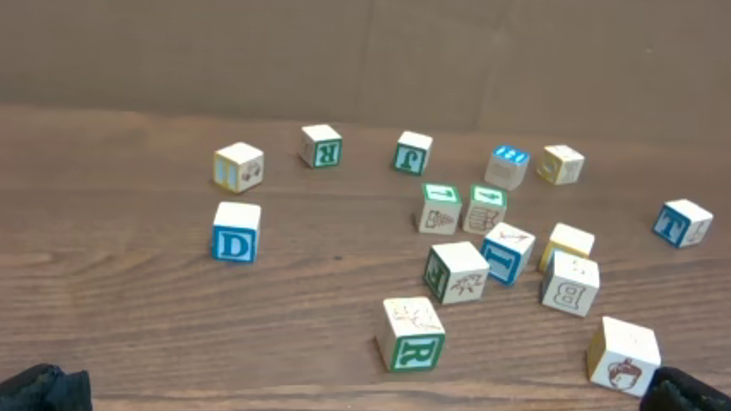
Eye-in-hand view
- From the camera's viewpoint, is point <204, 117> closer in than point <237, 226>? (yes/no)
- No.
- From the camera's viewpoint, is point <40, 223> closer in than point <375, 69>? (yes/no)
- Yes.
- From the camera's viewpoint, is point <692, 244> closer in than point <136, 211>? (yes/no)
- No.
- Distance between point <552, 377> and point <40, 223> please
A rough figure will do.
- 36 cm.
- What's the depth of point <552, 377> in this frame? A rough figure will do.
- 34 cm.
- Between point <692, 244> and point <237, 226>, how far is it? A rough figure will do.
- 40 cm.
